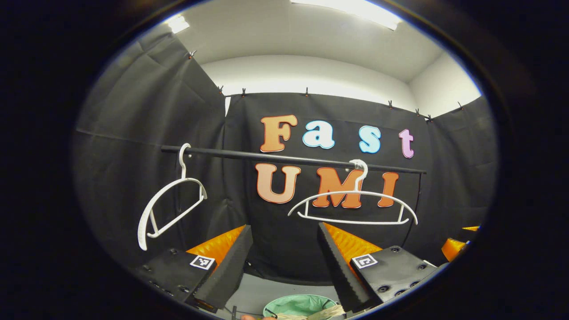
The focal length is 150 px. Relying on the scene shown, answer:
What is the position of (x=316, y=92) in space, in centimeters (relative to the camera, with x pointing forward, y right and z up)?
(117.8, 30.2, 75.5)

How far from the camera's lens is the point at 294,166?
3.337ft

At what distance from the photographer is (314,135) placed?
3.454 ft

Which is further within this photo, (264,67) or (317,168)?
(264,67)

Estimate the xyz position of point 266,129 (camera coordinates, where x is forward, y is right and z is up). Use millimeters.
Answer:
(1097, -143, 295)

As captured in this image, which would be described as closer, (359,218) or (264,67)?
(359,218)

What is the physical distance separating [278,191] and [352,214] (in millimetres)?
605

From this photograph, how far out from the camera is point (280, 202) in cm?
101.2

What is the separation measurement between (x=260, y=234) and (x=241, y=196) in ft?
1.301

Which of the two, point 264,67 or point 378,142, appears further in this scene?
point 264,67

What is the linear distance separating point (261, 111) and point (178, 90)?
738mm

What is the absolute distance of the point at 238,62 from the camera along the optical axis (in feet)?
4.410

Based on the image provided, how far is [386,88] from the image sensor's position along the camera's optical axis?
1.187 meters

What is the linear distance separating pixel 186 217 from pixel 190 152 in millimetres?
647

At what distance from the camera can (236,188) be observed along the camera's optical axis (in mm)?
1075

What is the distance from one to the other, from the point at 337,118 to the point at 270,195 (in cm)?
87.6

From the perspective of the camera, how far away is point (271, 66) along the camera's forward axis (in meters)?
1.283

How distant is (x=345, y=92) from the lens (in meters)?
1.167

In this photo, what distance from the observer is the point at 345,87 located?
1.181 meters

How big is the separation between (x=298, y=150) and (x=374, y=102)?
3.098 feet

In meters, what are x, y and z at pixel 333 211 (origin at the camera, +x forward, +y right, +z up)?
(0.946, 0.355, -0.415)
